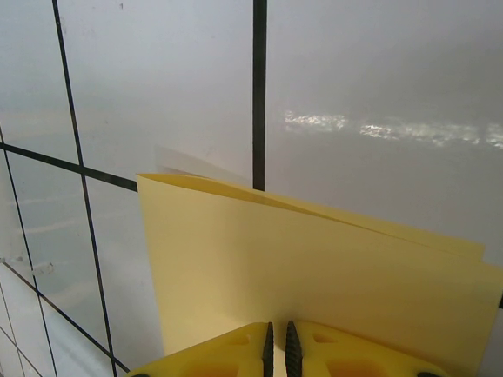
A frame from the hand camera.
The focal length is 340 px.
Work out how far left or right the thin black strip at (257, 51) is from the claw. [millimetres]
left by 6mm
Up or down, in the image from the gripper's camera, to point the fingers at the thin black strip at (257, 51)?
up
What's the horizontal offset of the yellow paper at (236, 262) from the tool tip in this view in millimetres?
left by 13mm
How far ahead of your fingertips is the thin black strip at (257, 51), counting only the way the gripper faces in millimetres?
18mm
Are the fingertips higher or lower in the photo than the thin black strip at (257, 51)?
lower
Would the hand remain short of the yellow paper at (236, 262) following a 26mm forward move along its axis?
no
